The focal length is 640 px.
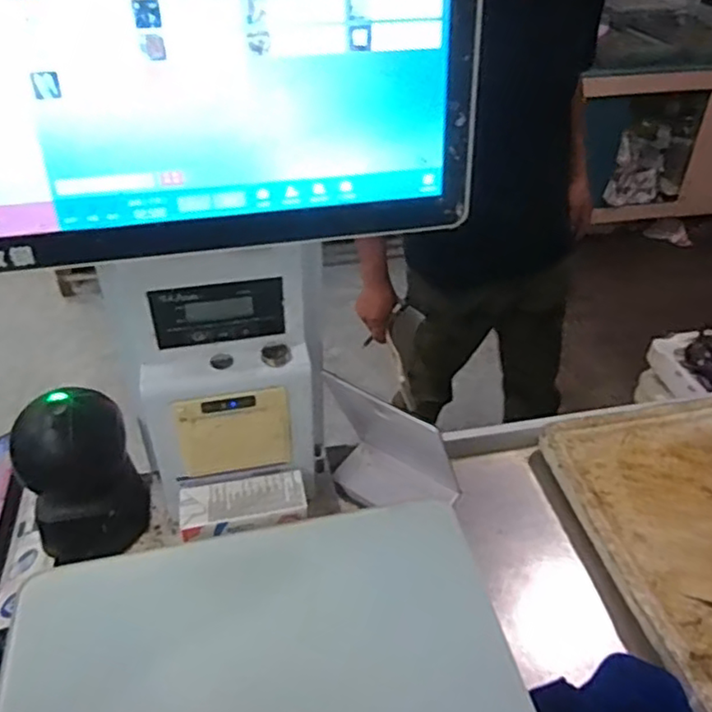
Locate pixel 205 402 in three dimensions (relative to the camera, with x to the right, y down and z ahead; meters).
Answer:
(-0.123, 0.035, 0.528)

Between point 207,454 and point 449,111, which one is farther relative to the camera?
point 207,454

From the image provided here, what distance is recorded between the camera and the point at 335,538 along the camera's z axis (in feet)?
1.724

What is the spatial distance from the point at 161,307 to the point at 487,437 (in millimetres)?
515

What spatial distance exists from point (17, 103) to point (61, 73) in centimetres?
3.1

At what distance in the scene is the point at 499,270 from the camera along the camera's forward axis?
56.07 inches

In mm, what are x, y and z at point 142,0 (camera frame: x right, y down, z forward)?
(-122, -204, 346)

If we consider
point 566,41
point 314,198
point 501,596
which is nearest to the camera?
point 314,198

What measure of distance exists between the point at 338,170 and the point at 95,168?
15.5 cm

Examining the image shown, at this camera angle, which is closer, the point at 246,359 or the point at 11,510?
the point at 246,359

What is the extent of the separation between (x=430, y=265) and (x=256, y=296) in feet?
3.126

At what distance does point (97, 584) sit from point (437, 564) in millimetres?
257

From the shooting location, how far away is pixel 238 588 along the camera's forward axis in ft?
1.646

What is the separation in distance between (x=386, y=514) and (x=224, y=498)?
145 millimetres

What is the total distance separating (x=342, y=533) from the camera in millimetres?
530

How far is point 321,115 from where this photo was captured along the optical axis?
1.328 feet

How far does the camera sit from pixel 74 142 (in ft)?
1.245

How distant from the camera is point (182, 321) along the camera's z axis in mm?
513

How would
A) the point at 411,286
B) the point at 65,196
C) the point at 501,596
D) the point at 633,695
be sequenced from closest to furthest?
the point at 65,196 → the point at 633,695 → the point at 501,596 → the point at 411,286

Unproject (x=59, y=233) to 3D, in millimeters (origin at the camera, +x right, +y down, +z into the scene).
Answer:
(-191, -81, 406)

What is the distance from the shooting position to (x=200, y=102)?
38.3cm

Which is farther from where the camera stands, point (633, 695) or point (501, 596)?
point (501, 596)

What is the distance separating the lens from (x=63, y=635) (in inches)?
18.46
